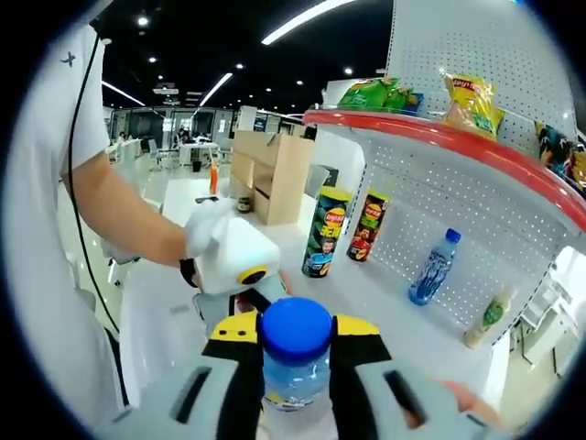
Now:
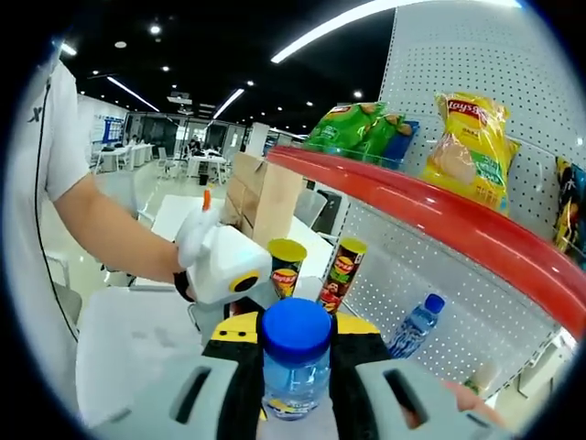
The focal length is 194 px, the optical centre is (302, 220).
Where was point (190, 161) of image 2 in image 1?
[182, 150]
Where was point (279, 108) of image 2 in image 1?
[268, 89]
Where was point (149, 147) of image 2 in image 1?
[138, 141]
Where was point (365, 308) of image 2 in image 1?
[390, 255]
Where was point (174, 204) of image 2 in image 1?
[179, 187]
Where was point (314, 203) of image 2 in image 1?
[313, 177]
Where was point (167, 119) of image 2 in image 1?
[152, 112]
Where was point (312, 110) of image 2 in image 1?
[302, 89]
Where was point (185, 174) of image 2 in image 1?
[177, 163]
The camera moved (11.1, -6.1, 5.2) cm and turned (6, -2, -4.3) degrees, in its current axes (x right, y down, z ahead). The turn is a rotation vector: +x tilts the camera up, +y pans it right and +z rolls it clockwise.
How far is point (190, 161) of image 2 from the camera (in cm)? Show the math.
In image 1: (182, 150)
Lens distortion: too large to triangulate
Depth by eye ≈ 482.5 cm
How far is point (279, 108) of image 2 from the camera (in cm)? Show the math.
In image 1: (268, 89)
Lens distortion: too large to triangulate
Depth by eye ≈ 456.3 cm
